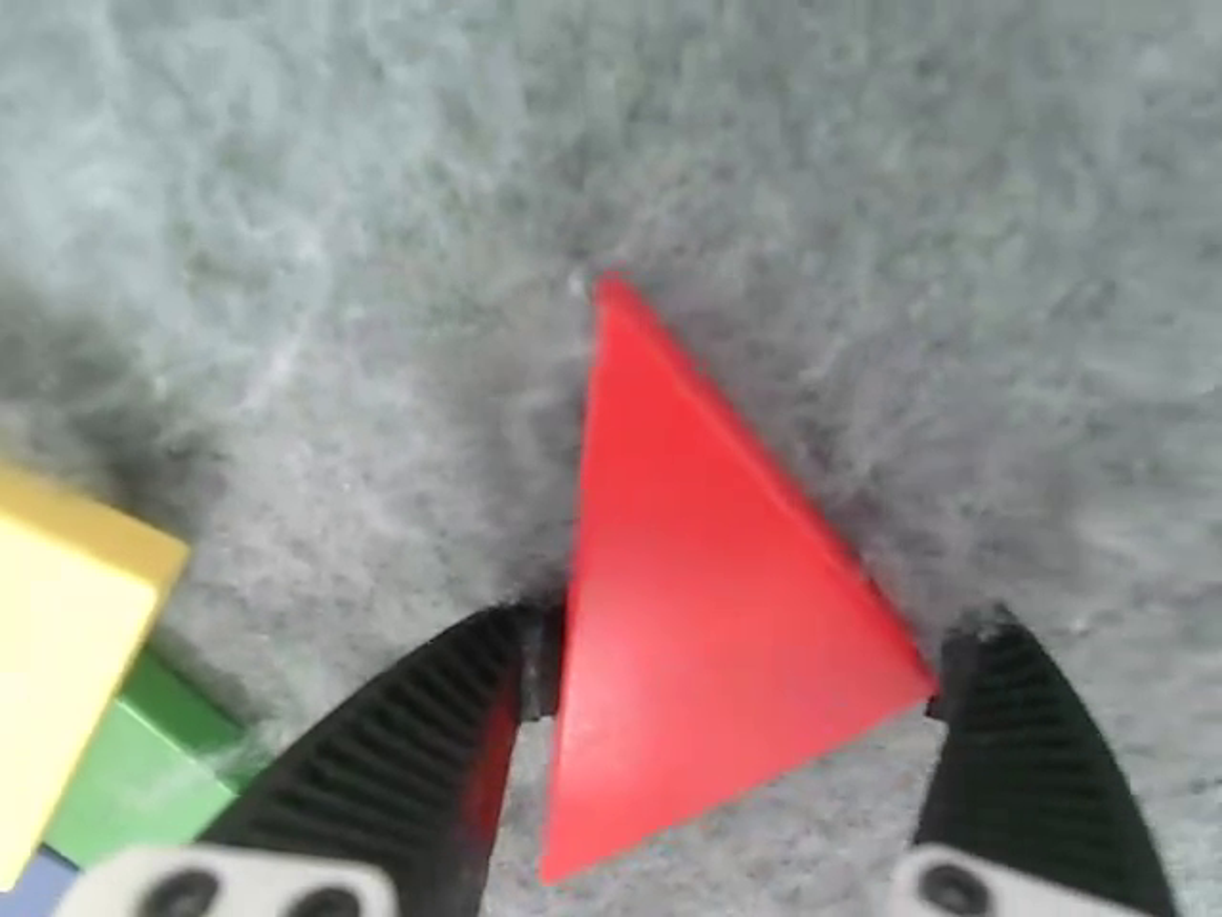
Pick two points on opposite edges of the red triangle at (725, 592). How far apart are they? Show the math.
Actual size ≈ 4.0 cm
Endpoints: (573, 578), (891, 608)
Size in the image = sqrt((891 - 573)^2 + (608 - 578)^2) = 319 px
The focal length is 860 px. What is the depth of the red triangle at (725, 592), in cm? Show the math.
Depth = focal length * actual size / size in the image = 860 * 4.0 / 319 = 10.8 cm
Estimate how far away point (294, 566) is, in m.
0.12
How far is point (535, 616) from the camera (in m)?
0.11
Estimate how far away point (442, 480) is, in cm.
10.7
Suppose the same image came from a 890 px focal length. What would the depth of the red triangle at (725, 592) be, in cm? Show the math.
Depth = focal length * actual size / size in the image = 890 * 4.0 / 319 = 11.2 cm
